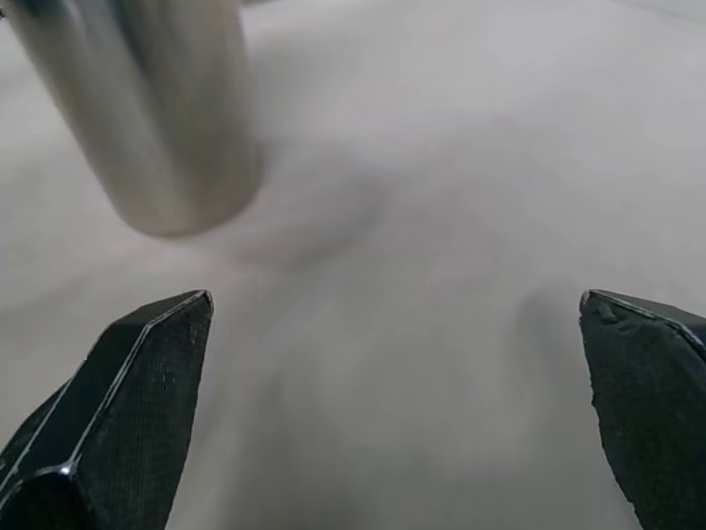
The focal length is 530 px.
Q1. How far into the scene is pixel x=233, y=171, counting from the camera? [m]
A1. 0.159 metres

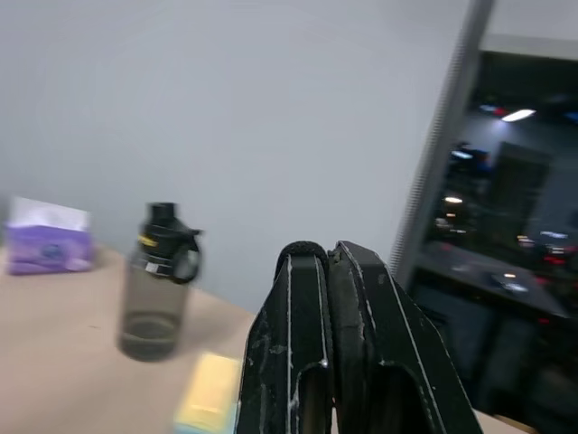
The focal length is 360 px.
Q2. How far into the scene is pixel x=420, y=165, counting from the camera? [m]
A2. 0.782 metres

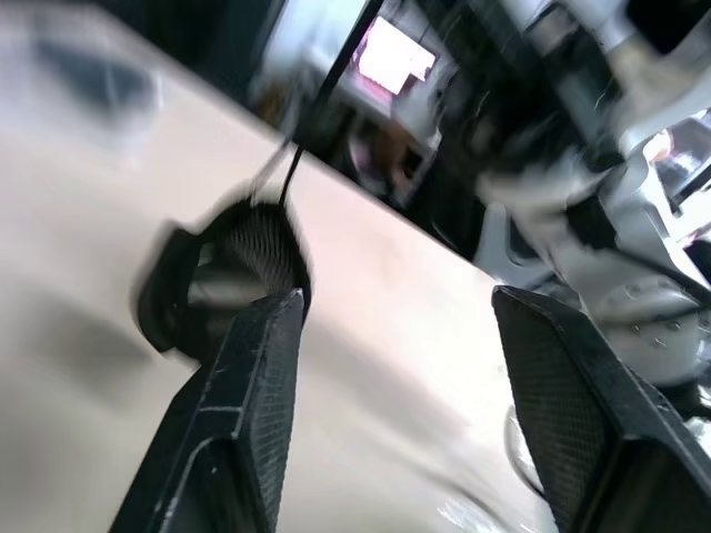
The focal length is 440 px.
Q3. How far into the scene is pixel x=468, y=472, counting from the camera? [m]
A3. 0.360 metres

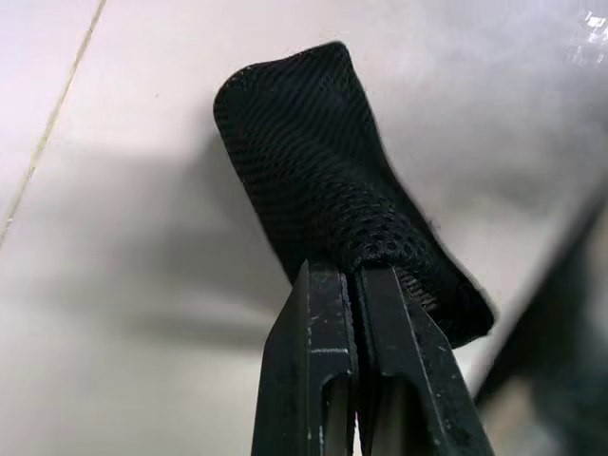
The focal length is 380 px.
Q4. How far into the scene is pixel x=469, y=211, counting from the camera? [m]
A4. 0.213 metres

